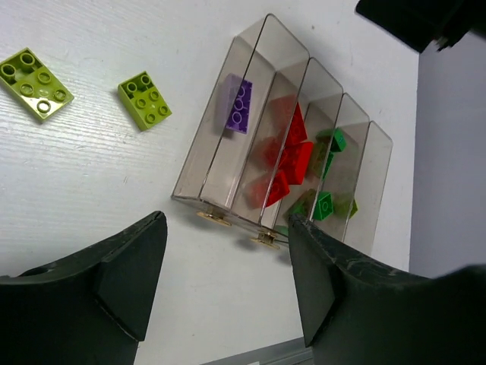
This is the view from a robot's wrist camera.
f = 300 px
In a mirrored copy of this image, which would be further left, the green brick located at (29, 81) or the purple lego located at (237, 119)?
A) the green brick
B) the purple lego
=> B)
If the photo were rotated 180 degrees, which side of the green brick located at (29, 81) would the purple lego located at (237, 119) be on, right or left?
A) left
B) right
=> A)
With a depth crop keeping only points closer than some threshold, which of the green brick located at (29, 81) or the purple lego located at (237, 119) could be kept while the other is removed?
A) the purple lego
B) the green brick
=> B)
